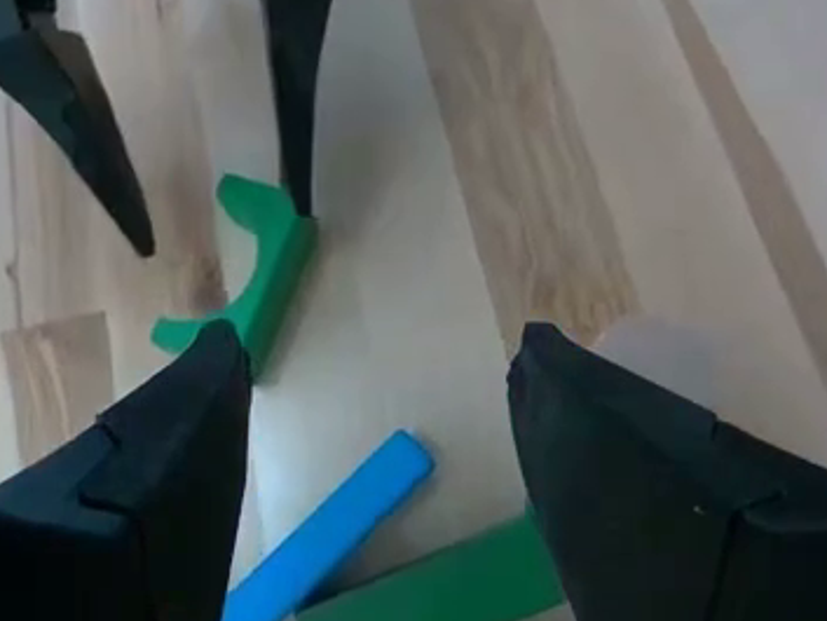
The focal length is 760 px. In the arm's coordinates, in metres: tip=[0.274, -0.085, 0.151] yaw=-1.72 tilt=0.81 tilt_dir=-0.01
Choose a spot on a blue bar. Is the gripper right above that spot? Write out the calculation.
Blue bar: at (397, 469)
Where the gripper would land: (403, 477)
Gap right in the image ≈ -0.001 m
Gap up in the image ≈ 0.002 m
Image right, in the arm's axes = (cos(yaw), sin(yaw)) = (cos(-1.72), sin(-1.72)) = (-0.149, -0.989)
Image up, in the arm's axes = (-sin(yaw), cos(yaw)) = (0.989, -0.149)
Move = gap right × image right + gap up × image up = -0.001 × (-0.149, -0.989) + 0.002 × (0.989, -0.149) = (0.002, 0.001) m
Target = tip + move = (0.274, -0.085) + (0.002, 0.001) = (0.276, -0.084) m
Distance to move = √(0.002² + 0.001²) = 0.002 m
Lined up (within 0.02 m)? 0.002 < 0.02, so yes
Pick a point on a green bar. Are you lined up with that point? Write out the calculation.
Green bar: at (483, 584)
Where the gripper would land: (403, 477)
Gap right in the image ≈ 0.020 m
Gap up in the image ≈ -0.027 m
Image right, in the arm's axes = (cos(yaw), sin(yaw)) = (cos(-1.72), sin(-1.72)) = (-0.149, -0.989)
Image up, in the arm's axes = (-sin(yaw), cos(yaw)) = (0.989, -0.149)
Move = gap right × image right + gap up × image up = 0.020 × (-0.149, -0.989) + (-0.027) × (0.989, -0.149) = (-0.030, -0.016) m
Target = tip + move = (0.274, -0.085) + (-0.030, -0.016) = (0.244, -0.101) m
Distance to move = √((-0.030)² + (-0.016)²) = 0.034 m
Lined up (within 0.02 m)? 0.034 ≥ 0.02, so no
